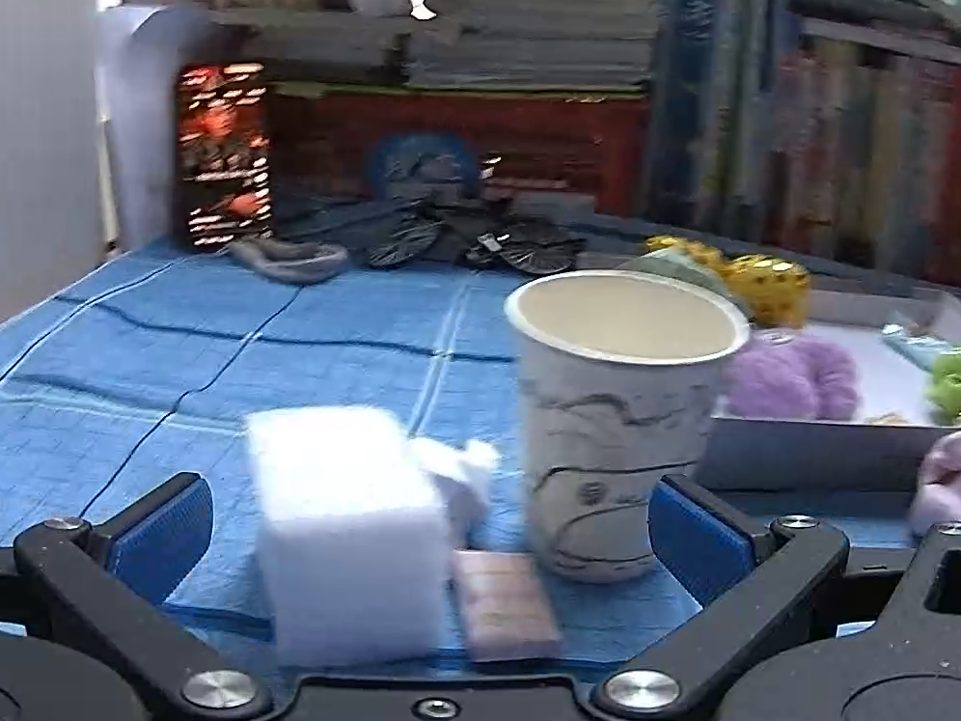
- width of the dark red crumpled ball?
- I can't answer that: there isn't a dark red crumpled ball in the photo.
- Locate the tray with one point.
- (x=806, y=446)
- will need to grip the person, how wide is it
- This image doesn't seem to have a person in it.
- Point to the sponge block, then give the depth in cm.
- (x=348, y=528), 17cm
